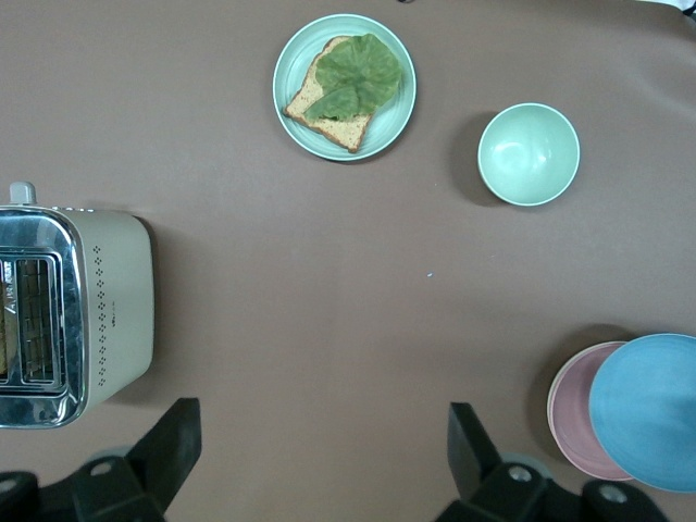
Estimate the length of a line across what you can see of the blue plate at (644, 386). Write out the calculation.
Real size ≈ 19.0 cm
Edge pixels: (642, 337), (642, 481)
Size in pixels = 481 − 337 = 144 px
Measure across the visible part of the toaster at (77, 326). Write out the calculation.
Real size ≈ 24.4 cm
Edge pixels: (77, 208), (77, 418)
Size in pixels = 418 − 208 = 210 px
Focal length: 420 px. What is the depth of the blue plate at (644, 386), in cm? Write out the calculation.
Distance = focal length × real size / size in pixels = 420 × 19.0 / 144 = 55.4 cm
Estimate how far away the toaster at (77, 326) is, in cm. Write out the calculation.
Distance = focal length × real size / size in pixels = 420 × 24.4 / 210 = 48.8 cm
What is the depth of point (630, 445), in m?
0.577
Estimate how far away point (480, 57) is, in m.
0.597
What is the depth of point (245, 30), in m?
0.600
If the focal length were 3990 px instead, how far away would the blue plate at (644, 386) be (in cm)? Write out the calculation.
Distance = focal length × real size / size in pixels = 3990 × 19.0 / 144 = 526.5 cm
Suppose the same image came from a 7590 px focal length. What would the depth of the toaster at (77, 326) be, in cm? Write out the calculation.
Distance = focal length × real size / size in pixels = 7590 × 24.4 / 210 = 881.9 cm
